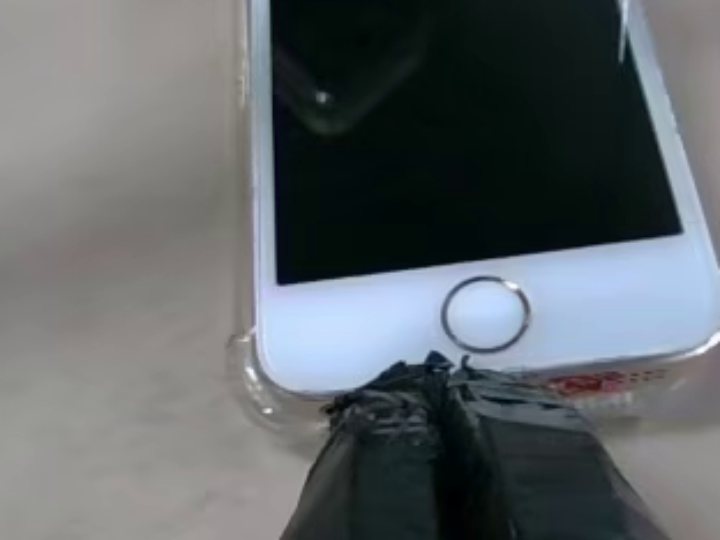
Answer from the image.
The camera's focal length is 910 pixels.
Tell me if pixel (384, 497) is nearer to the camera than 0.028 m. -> No
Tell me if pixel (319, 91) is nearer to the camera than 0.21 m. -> Yes
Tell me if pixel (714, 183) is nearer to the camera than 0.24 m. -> Yes
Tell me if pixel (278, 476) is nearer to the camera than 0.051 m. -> No
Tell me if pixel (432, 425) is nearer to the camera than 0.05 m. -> No
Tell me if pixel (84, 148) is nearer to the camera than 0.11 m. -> No
